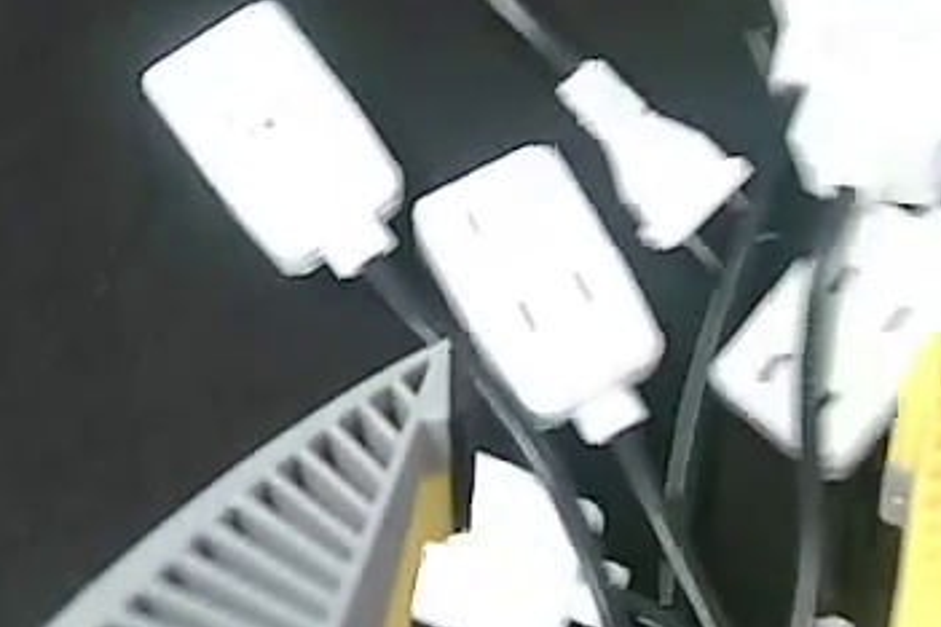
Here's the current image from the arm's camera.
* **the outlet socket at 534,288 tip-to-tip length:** 5.6 centimeters.
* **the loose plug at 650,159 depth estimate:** 23.8 centimeters.
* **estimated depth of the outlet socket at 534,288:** 22.2 centimeters.
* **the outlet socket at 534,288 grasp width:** 3.2 centimeters.
